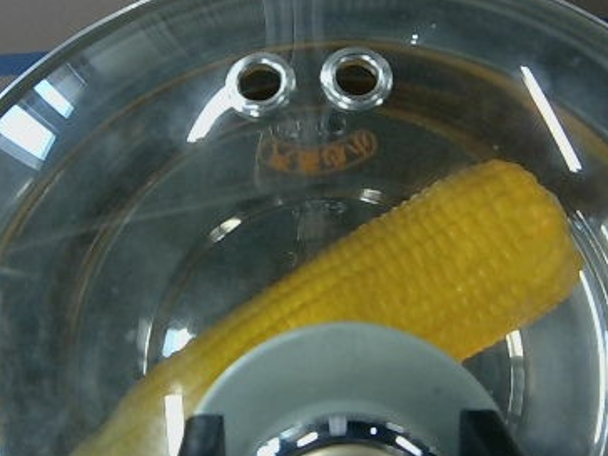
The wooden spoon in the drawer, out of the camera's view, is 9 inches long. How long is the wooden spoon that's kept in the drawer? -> The wooden spoon is 9 inches long.
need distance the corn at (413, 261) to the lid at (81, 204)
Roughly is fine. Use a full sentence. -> The lid at (81, 204) lies at a distance from the corn at (413, 261) of about 10 centimetres.
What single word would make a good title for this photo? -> Corn
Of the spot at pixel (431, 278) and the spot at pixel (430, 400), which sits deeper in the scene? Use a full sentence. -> Between the spot at pixel (431, 278) and the spot at pixel (430, 400), the one lying at greater depth is the spot at pixel (431, 278).
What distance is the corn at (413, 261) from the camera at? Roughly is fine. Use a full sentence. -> The range from the camera to the corn at (413, 261) is 23 centimetres.
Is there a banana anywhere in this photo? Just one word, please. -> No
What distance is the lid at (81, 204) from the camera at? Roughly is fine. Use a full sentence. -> From the viewpoint of this photo, the lid at (81, 204) is 23 centimetres away.
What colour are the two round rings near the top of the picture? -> Shiny silver
